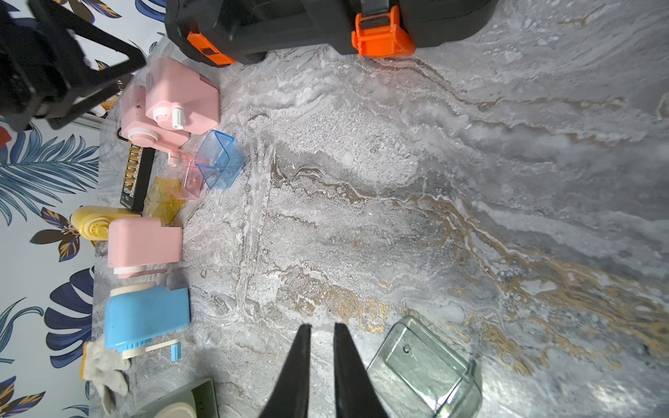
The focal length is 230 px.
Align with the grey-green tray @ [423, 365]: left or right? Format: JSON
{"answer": "right"}
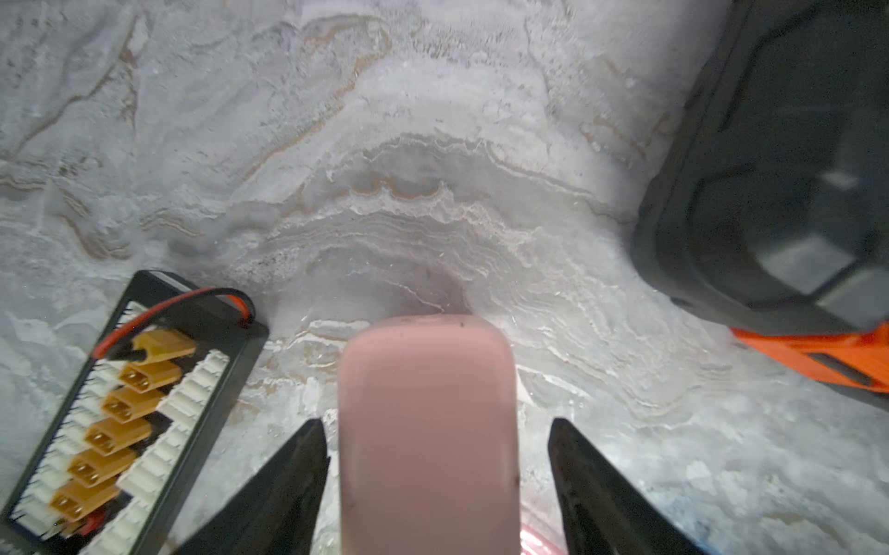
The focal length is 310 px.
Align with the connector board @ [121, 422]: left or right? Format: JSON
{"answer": "left"}
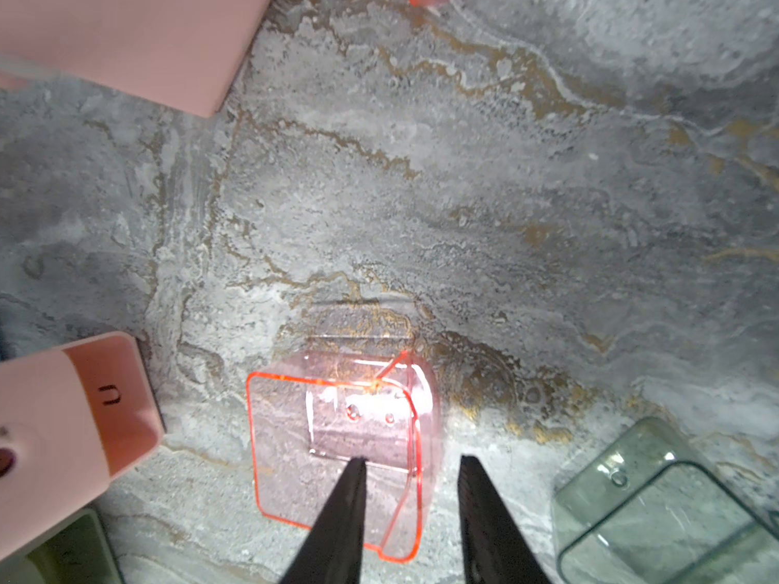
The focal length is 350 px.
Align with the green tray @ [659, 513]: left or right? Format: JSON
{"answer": "right"}
